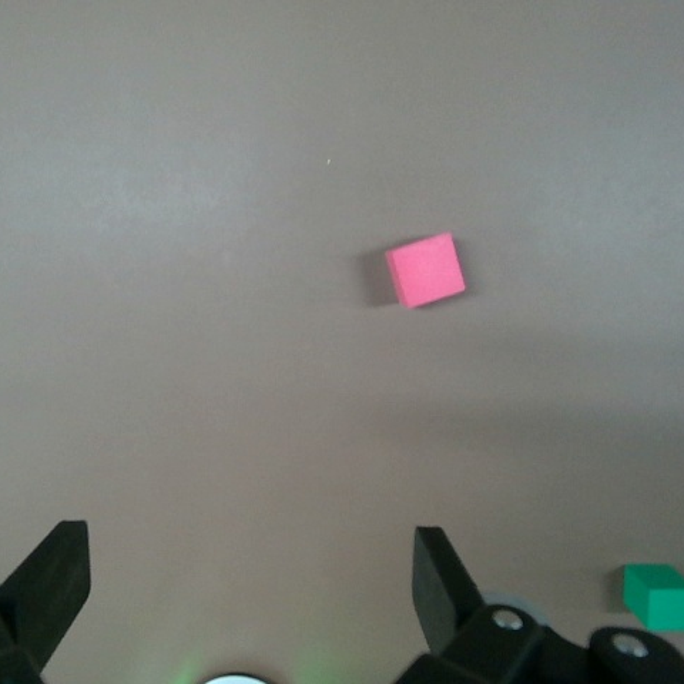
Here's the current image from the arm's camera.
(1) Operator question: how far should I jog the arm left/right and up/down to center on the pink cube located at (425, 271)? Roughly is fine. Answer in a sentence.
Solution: You point straight at the pink cube located at (425, 271) after moving 146 mm right and 104 mm up.
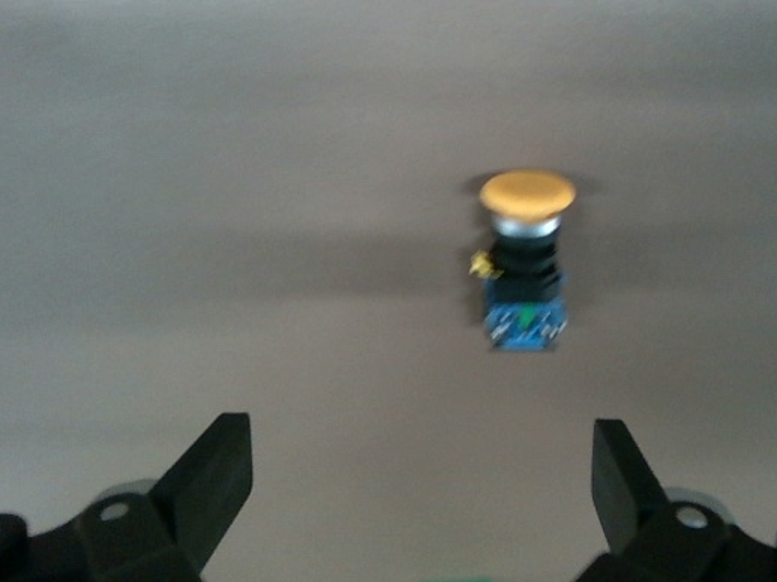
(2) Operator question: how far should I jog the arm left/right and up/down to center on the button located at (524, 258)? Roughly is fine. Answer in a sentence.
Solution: You point straight at the button located at (524, 258) after moving 39 mm right and 42 mm up.
